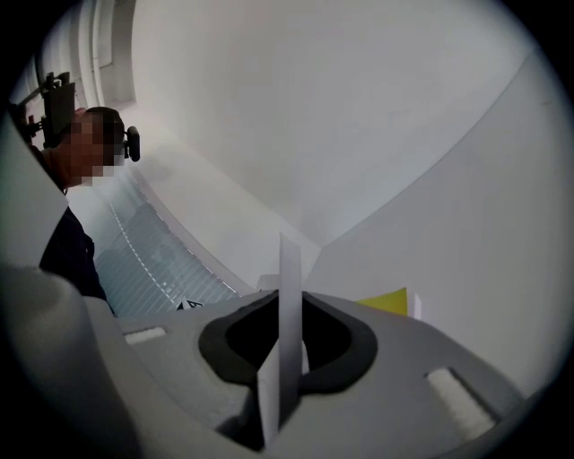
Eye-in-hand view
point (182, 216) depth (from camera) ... 0.478 m
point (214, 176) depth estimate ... 0.547 m
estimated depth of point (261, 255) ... 0.526 m
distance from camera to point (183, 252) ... 0.436 m
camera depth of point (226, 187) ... 0.545 m
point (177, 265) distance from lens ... 0.408 m
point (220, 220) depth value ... 0.521 m
